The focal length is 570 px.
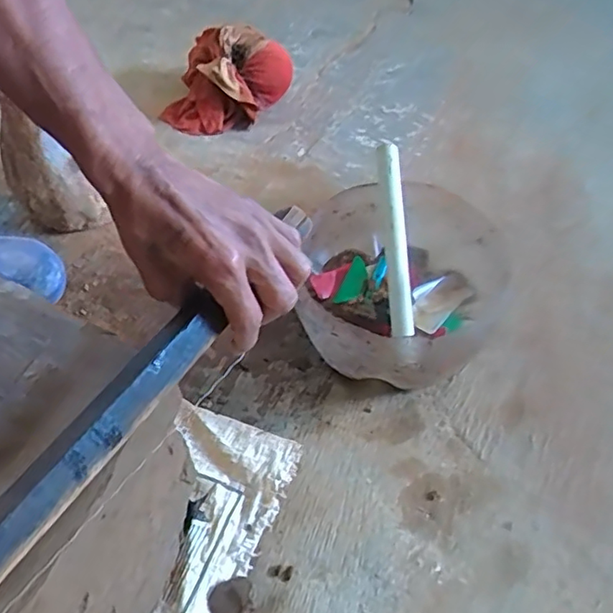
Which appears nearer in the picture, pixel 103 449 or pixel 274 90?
pixel 103 449

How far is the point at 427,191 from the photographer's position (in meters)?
0.73

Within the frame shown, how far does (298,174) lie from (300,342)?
34.0cm

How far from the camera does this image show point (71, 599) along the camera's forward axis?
0.36 m

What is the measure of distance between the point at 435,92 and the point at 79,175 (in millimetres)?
690

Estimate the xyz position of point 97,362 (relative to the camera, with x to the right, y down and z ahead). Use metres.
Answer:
(-0.158, 0.043, 0.428)

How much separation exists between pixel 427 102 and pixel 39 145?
0.70 meters

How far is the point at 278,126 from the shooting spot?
101.8 centimetres

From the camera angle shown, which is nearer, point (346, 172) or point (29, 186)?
point (29, 186)

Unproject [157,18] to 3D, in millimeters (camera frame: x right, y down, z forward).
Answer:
(-352, -682, 1337)

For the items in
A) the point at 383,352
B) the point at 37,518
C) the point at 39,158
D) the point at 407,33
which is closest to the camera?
the point at 37,518

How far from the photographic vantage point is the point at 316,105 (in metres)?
1.06

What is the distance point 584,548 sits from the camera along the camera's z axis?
55.2 centimetres

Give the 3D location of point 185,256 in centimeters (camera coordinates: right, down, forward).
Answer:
(-7.4, -3.0, 34.5)

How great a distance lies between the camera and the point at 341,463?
2.037 ft

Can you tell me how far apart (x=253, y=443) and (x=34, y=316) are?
0.27 meters

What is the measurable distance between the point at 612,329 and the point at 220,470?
0.52 meters

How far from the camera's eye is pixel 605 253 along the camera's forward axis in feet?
2.62

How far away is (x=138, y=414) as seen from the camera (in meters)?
0.34

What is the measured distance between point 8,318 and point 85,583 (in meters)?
0.21

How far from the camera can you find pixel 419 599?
21.03 inches

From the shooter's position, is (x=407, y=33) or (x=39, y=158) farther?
(x=407, y=33)

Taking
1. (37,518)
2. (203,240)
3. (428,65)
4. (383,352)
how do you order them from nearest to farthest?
(37,518) → (203,240) → (383,352) → (428,65)
